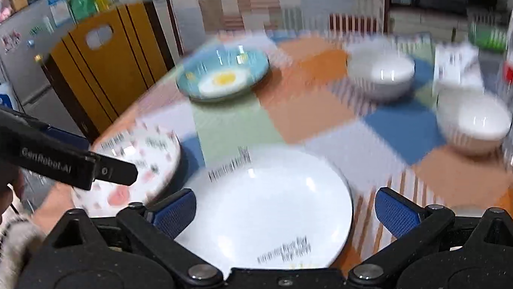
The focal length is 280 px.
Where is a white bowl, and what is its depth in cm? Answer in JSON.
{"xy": [473, 120], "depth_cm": 34.7}
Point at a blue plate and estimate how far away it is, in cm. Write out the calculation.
Pixel: (221, 72)
Edges: (177, 84), (268, 61)
Span in the image = sqrt((268 - 177)^2 + (84 - 61)^2) = 94 px
Physical span ≈ 19.3 cm
Depth = focal length * physical span / span in the image = 280 * 19.3 / 94 = 57.5 cm
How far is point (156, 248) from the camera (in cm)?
6.4
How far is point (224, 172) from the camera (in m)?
0.35
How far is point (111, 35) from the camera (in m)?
0.66
